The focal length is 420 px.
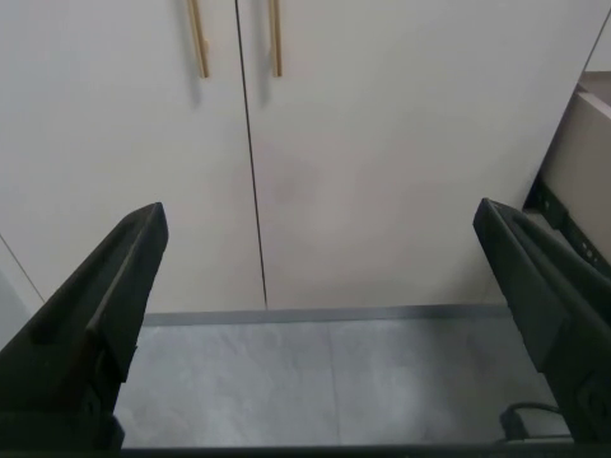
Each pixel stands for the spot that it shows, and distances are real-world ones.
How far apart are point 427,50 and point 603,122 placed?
20.5 centimetres

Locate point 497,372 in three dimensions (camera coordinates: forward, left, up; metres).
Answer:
(0.735, -0.334, -0.250)

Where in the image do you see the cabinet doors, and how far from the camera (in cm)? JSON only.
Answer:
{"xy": [256, 140], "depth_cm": 48.0}

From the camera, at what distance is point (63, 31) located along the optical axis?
387 mm

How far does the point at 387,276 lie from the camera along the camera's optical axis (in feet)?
2.16

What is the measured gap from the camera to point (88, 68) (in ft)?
1.35

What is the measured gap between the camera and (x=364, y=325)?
0.81 metres

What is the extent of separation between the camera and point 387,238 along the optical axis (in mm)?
600

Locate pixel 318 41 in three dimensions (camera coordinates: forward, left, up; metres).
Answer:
(0.409, -0.012, 0.183)

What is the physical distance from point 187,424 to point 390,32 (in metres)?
0.64

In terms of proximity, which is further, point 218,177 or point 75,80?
point 218,177

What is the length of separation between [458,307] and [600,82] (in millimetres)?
439

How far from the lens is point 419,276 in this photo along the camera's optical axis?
661 millimetres

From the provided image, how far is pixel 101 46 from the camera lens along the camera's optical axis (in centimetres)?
39.9

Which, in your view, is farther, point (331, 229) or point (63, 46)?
point (331, 229)

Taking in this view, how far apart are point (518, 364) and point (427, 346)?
0.519 feet

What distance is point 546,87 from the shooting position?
0.46 m

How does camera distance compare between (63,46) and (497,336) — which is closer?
(63,46)
